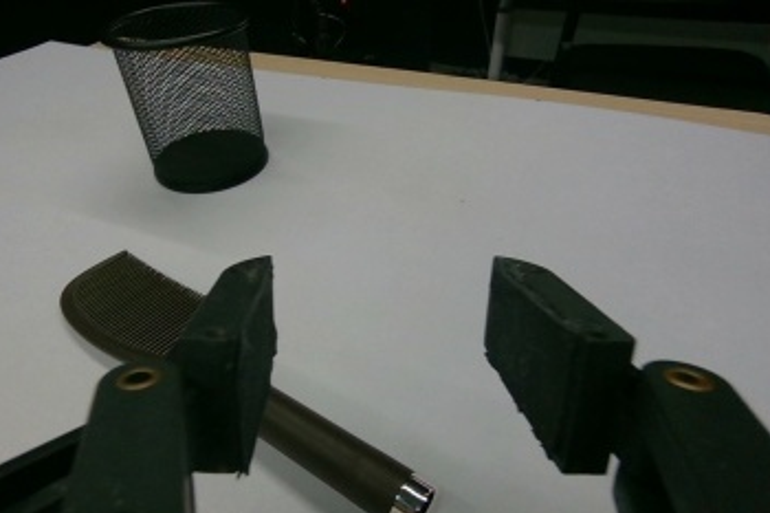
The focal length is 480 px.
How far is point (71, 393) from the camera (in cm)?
21.0
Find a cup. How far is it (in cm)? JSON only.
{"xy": [177, 42], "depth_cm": 25.9}
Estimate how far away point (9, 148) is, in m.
0.39
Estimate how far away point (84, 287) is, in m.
0.25
